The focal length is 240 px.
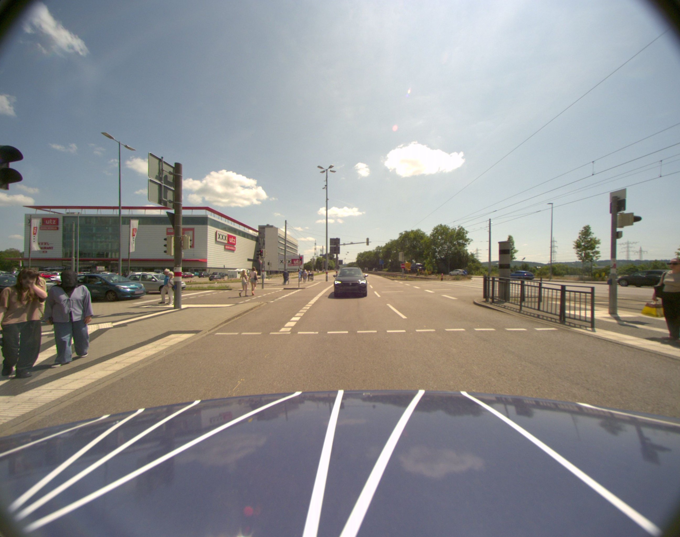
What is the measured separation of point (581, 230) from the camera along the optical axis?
35.3 m

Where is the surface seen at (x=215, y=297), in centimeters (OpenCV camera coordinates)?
(-785, 163, 1491)

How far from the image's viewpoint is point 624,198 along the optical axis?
688 centimetres

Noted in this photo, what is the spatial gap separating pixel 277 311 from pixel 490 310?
7.79 metres

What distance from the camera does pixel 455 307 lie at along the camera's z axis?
9178 mm

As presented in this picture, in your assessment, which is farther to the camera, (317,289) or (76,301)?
(317,289)

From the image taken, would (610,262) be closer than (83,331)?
No

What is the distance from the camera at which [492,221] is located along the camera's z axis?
2007 inches

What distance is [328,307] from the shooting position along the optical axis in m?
10.4

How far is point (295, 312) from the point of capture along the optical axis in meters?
9.29

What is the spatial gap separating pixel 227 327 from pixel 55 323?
11.5ft

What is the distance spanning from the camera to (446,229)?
218 feet

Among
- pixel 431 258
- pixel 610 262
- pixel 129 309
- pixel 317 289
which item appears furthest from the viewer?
pixel 431 258

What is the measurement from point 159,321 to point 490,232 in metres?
58.2

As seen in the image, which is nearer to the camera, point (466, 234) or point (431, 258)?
point (466, 234)

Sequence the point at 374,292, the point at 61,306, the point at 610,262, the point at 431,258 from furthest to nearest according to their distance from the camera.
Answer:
the point at 431,258 → the point at 374,292 → the point at 610,262 → the point at 61,306

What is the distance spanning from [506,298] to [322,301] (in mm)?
8140

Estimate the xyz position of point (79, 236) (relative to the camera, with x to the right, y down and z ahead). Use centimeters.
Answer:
(-4874, -651, 4441)

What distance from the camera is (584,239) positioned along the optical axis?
34983 millimetres

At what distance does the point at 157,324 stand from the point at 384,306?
799cm

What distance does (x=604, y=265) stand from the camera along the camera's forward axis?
718cm

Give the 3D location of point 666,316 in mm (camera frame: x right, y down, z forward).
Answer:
(6246, 867, 4592)

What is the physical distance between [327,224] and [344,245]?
675 cm
